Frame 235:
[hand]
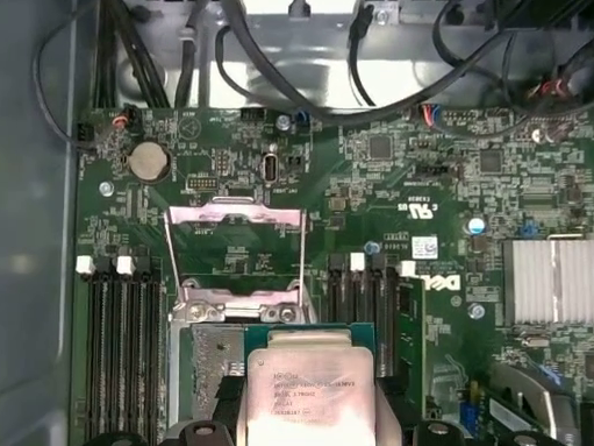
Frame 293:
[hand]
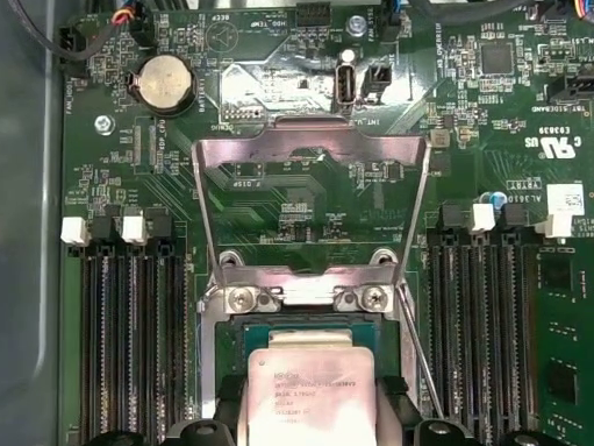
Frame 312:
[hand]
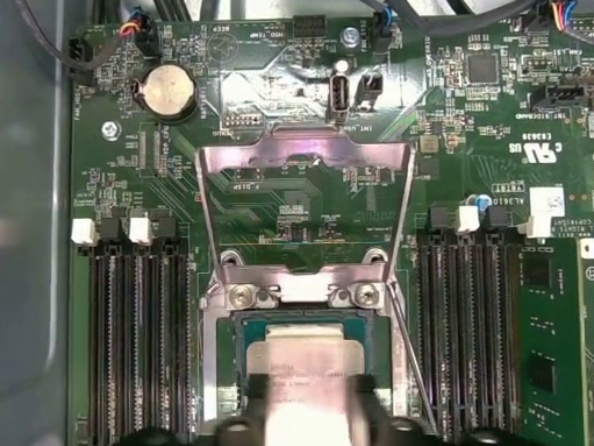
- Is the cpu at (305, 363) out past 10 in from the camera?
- no
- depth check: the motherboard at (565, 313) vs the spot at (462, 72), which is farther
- the spot at (462, 72)
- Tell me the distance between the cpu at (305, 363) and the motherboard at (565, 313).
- 3.4 in
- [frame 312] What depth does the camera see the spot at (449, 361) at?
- 6.8 in
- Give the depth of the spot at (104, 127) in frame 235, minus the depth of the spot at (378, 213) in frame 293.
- 3.0 in
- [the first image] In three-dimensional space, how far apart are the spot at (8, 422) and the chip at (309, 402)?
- 5.3 in
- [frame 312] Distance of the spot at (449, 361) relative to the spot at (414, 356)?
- 0.5 in
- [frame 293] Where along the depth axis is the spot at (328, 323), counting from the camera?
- 6.3 in
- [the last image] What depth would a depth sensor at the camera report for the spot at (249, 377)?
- 6.0 in
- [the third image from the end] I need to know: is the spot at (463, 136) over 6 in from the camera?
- yes
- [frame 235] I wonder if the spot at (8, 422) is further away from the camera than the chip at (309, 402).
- yes
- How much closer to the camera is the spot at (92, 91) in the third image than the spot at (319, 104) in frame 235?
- 3.2 in
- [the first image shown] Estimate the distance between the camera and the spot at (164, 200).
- 9.6 in
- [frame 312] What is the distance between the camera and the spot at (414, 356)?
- 6.8 in
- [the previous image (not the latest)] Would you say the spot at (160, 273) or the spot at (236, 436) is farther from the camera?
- the spot at (160, 273)
